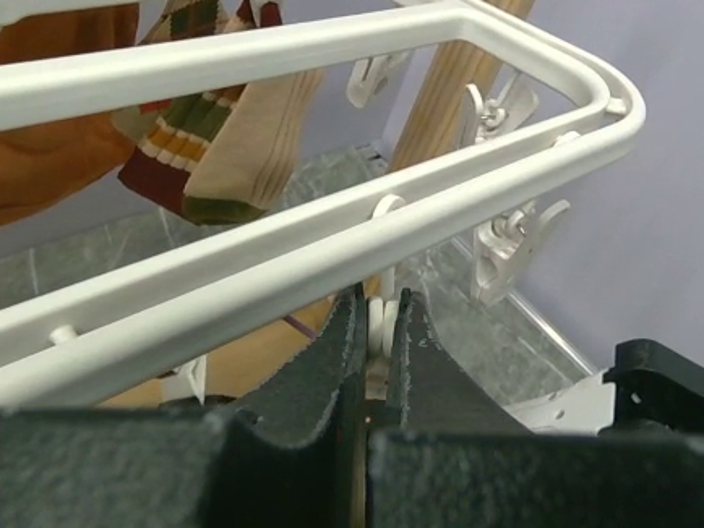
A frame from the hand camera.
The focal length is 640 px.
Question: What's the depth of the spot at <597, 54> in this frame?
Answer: 0.713 metres

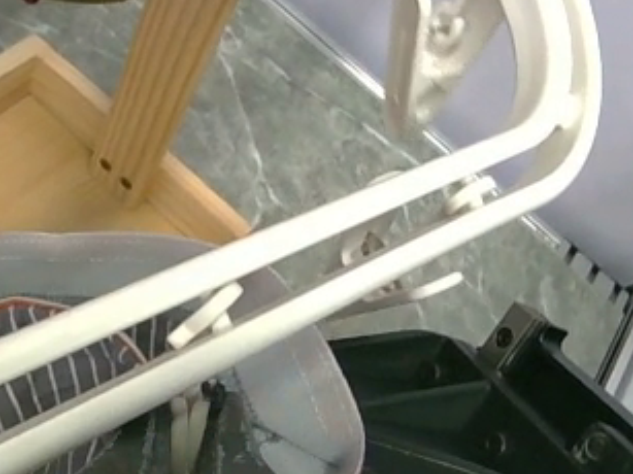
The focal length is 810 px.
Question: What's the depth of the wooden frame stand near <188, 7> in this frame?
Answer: 0.462 metres

